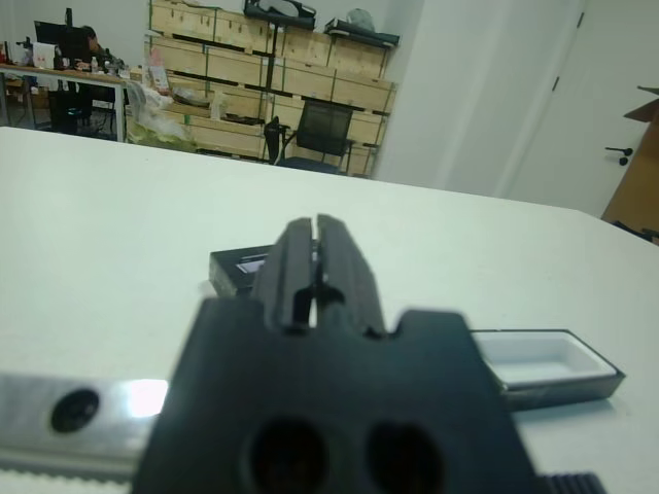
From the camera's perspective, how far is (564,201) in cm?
207.1

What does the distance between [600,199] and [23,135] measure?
2633 millimetres

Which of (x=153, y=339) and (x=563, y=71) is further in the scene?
(x=563, y=71)

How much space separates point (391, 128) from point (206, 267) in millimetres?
2610

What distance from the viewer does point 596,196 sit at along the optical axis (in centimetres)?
185.5

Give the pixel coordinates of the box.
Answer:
(546,364)

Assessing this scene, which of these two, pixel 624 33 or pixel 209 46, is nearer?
pixel 624 33

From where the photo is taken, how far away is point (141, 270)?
0.242m

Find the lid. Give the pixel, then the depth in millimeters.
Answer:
[239, 268], 220 millimeters

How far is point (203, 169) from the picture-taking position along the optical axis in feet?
1.772

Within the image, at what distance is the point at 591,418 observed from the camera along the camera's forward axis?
7.28 inches

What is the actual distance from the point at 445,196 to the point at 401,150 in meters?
2.098

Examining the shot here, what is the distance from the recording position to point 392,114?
2.501 meters

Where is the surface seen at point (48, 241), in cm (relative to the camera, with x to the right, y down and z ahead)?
(-22.1, -0.6, 25.4)

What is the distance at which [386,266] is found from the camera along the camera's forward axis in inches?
12.83

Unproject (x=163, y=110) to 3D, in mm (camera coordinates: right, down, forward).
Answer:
(-1087, -1013, 2225)

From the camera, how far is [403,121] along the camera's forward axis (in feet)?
8.251

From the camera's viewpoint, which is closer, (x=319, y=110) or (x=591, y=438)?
(x=591, y=438)

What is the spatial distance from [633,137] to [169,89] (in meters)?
3.140
